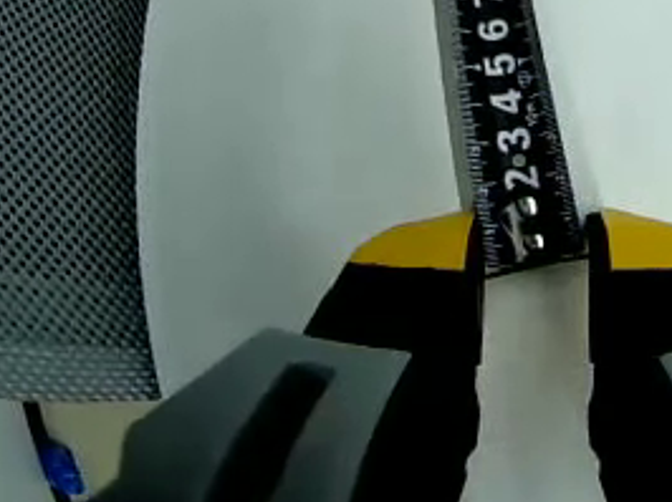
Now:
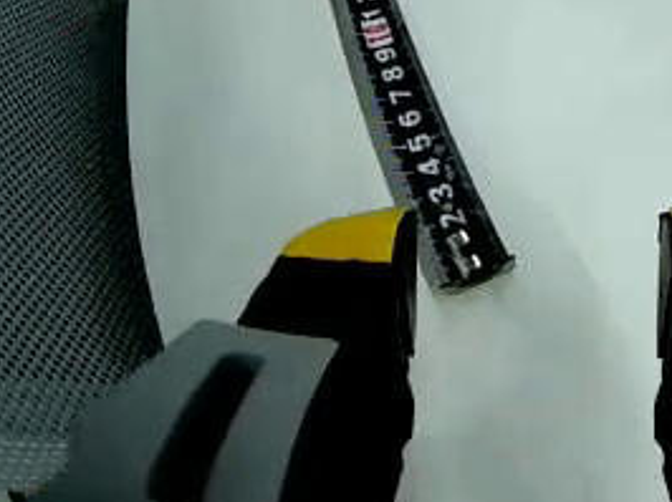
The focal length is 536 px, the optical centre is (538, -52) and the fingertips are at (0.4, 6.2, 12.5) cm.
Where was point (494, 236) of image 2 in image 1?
[570, 210]
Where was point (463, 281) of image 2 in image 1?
[517, 265]
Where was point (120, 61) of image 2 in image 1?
out of view
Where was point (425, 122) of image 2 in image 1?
[513, 38]
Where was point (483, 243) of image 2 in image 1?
[554, 219]
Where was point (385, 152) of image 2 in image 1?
[451, 66]
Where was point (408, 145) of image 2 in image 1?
[483, 65]
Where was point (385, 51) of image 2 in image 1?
out of view
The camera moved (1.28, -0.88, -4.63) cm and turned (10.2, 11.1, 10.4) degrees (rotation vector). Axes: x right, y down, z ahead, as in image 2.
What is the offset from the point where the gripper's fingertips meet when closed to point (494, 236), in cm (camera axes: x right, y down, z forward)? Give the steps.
In image 1: (570, 210)
Lens distortion: too large to triangulate
Depth ≈ 15.4 cm
Right of the camera ≈ -1.4 cm
Down from the camera ≈ 9.3 cm
Offset = (right, down, depth) - fingertips = (-1.4, 9.3, 15.4) - (0.4, 6.2, 12.5) = (-1.8, 3.1, 2.9) cm
Between the fingers? no
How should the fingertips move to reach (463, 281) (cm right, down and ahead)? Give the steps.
In image 1: (517, 265)
Lens distortion: too large to triangulate
Depth ≈ 14.3 cm
Right of the camera ≈ -2.3 cm
Down from the camera ≈ 10.4 cm
Offset = (right, down, depth) - fingertips = (-2.3, 10.4, 14.3) - (0.4, 6.2, 12.5) = (-2.7, 4.2, 1.8) cm
Between the fingers? no
